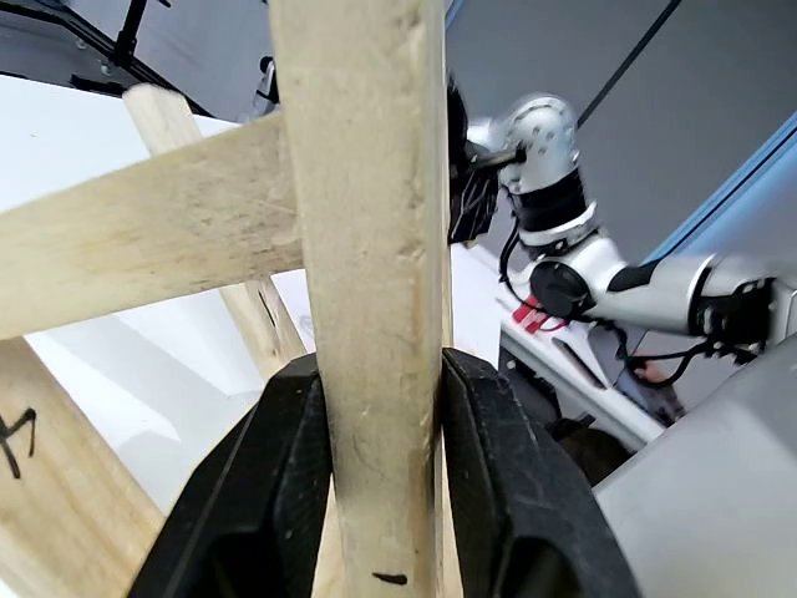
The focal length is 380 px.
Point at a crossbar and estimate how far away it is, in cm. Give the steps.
Position in the image: (150, 236)
Edges: (126, 168), (158, 300)
Size in pixels = sqrt((158 - 126)^2 + (300 - 168)^2) = 136 px
Actual size: about 3.1 cm
Distance from the camera = focal length * actual size / size in pixels = 380 * 3.1 / 136 = 8.7 cm
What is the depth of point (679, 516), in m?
0.21
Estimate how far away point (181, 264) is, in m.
0.09
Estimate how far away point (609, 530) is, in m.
0.05
